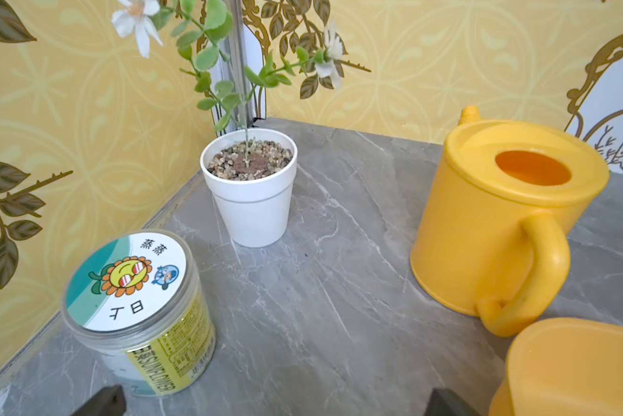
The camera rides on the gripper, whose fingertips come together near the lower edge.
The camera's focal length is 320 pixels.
Relative to the gripper, how far over to the left or right is the labelled can at column 138, row 308? Tell me briefly.

Roughly 7.4 cm to the left.

Compute the lateral displacement of the box at column 600, row 394 from the center of the fingertips. Tell me briefly.

Something like 20.7 cm to the right.

With 4.2 cm more along my pointing direction, would I still be short of the box at column 600, row 394? (yes/no)

yes

Is the fingertip distance to the yellow watering can at column 496, row 216 shorter than 10 cm? (yes/no)

no

Where along the depth axis is the labelled can at column 138, row 308, counting from the camera? Answer in a sentence.

Its depth is about 18.0 cm.

